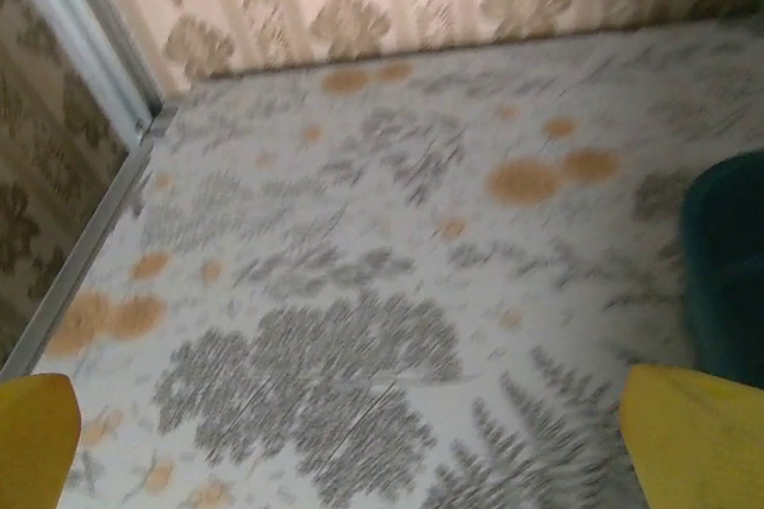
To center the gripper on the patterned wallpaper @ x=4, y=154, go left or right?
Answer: Left
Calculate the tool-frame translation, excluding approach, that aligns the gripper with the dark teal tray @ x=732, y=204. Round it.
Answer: Right 0.16 metres and down 0.03 metres
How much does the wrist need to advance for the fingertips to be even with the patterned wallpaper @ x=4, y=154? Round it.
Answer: 0.30 metres
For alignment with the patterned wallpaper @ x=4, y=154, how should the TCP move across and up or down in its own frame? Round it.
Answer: Left 0.25 metres and down 0.07 metres
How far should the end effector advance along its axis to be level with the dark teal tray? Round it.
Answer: 0.13 metres
